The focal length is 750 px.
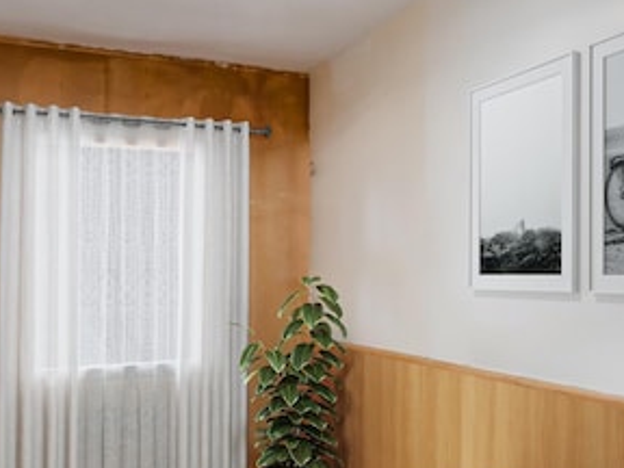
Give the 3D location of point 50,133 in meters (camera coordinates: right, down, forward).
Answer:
(-1.40, -0.54, 4.37)

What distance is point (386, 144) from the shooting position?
3884 mm

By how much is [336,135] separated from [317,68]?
548mm

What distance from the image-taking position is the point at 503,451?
8.85 feet

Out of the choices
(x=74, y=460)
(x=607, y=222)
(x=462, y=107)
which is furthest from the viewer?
(x=74, y=460)

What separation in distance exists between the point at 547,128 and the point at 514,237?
0.41 metres

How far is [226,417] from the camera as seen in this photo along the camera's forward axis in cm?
457

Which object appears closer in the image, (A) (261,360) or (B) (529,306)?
(B) (529,306)

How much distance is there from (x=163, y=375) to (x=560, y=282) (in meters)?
2.72

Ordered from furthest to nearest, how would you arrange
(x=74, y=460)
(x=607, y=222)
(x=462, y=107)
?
(x=74, y=460), (x=462, y=107), (x=607, y=222)

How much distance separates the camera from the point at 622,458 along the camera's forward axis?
7.04 feet

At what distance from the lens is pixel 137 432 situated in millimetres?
4437

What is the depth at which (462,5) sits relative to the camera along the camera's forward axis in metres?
3.24

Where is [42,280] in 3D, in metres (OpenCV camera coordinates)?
(-1.45, 0.27, 4.29)

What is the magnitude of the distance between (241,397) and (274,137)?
165 centimetres

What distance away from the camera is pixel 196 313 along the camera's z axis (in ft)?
14.9

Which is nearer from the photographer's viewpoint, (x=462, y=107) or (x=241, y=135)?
(x=462, y=107)

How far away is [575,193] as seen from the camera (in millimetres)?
2464

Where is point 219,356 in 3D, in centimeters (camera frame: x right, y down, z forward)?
(-54, 74, 455)

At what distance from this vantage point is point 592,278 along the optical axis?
93.3 inches

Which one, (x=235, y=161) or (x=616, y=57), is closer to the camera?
(x=616, y=57)

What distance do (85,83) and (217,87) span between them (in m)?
0.75

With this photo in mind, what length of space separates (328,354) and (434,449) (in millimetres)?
1068
